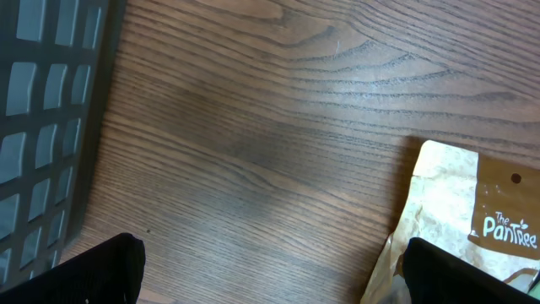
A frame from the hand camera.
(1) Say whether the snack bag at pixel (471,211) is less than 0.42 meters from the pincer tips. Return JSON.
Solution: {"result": true}
